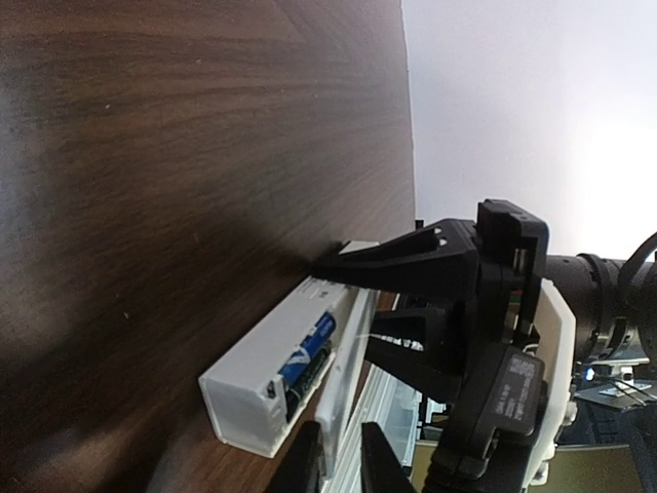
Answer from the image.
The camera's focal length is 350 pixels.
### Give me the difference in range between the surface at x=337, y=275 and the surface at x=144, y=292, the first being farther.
3.2 inches

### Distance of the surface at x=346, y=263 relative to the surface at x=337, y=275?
0.3 inches

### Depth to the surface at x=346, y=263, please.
6.3 inches

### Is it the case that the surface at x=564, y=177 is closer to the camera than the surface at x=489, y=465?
No

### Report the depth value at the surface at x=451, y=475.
2.6 inches

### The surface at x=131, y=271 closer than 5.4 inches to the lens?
Yes

